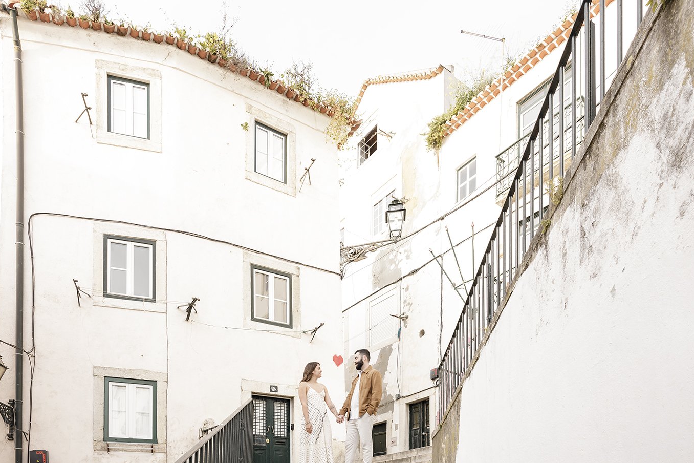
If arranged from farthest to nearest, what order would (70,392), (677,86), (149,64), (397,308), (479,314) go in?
(397,308) > (149,64) > (70,392) > (479,314) > (677,86)

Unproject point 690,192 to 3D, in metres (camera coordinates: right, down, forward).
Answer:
(1.34, -0.15, 3.16)

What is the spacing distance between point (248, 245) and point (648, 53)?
10.4 metres

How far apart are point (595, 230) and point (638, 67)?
0.86m

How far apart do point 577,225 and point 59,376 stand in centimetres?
874

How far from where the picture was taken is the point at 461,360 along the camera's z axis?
8.46 m

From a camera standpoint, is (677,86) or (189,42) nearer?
(677,86)

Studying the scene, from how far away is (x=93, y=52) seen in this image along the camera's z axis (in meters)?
12.8

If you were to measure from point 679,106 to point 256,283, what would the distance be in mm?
10737

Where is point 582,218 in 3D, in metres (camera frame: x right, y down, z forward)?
(1.28, -0.07, 4.42)

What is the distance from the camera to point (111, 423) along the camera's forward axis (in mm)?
11352

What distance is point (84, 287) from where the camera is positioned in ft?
38.3

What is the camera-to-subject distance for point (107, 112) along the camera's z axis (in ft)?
41.7

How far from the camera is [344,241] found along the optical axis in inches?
915

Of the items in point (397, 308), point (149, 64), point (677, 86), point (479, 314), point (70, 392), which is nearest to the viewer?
point (677, 86)

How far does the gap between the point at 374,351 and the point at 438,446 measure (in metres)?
11.2

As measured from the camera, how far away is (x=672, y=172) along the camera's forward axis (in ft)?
10.9

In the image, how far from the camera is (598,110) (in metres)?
4.31

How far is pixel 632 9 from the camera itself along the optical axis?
12.5 metres

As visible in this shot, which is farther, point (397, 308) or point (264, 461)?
point (397, 308)

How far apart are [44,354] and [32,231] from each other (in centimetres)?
178

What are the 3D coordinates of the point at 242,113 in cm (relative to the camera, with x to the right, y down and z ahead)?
(-183, -207, 1418)

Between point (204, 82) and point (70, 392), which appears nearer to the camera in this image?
point (70, 392)
